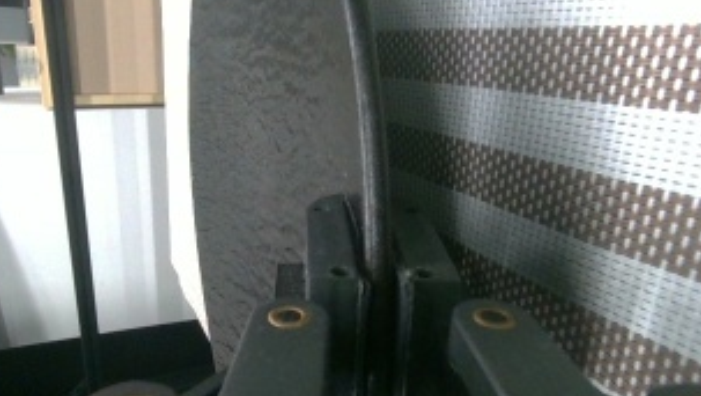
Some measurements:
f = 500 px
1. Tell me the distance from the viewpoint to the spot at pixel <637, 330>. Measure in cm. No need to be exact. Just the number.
8
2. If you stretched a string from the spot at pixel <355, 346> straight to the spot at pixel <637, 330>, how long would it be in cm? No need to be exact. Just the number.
4
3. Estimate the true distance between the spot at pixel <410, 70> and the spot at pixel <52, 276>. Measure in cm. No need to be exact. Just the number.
140
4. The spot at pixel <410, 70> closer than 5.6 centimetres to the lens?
no
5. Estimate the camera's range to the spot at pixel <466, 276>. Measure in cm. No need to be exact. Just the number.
10
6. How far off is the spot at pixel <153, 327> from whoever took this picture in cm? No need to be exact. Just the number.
121
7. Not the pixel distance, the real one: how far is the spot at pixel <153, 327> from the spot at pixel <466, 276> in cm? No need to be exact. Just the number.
125
